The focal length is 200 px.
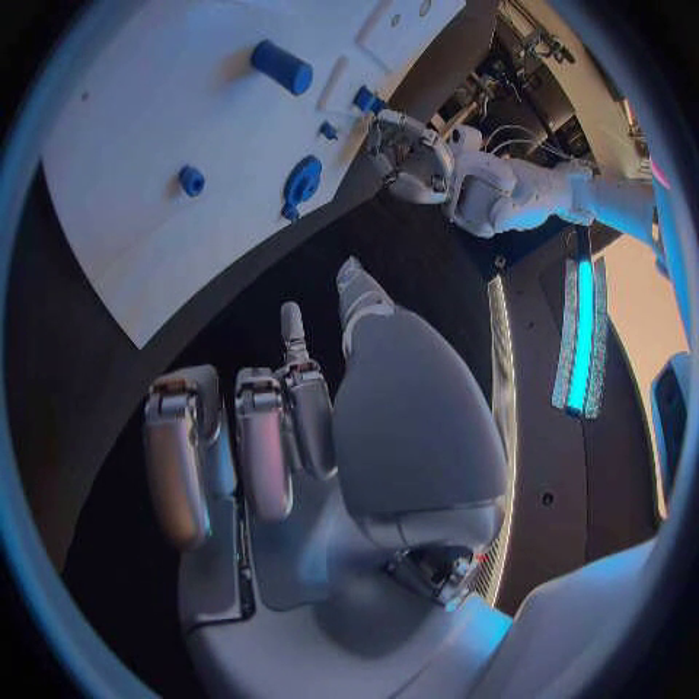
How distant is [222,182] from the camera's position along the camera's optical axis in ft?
0.39

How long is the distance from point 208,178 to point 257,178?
0.06 meters

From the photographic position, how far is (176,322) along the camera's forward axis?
19.3cm

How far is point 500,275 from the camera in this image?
2.13 metres

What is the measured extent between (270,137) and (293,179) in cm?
7.6

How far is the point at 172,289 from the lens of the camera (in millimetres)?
144

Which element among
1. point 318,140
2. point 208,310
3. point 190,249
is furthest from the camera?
point 208,310

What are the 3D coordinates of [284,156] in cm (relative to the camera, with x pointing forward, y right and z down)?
(16.2, -6.3, -16.0)

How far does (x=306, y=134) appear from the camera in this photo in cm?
16.0

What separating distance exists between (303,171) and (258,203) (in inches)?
2.45

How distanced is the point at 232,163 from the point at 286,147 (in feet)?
0.22

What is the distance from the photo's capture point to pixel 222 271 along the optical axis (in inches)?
8.98

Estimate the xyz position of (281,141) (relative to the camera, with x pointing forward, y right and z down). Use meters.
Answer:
(0.140, -0.059, -0.156)

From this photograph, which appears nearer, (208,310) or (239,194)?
(239,194)

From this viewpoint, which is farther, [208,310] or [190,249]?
[208,310]

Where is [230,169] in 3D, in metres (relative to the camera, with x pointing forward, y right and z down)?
(0.116, -0.091, -0.114)

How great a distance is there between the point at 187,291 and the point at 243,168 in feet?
0.40

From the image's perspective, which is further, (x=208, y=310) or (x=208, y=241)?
(x=208, y=310)

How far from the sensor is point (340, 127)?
7.52 inches

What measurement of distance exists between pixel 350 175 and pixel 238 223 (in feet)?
0.93

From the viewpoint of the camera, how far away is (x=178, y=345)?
0.725 feet

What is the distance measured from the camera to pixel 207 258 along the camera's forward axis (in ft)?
0.56

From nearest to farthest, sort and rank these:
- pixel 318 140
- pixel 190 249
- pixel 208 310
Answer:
pixel 190 249, pixel 318 140, pixel 208 310
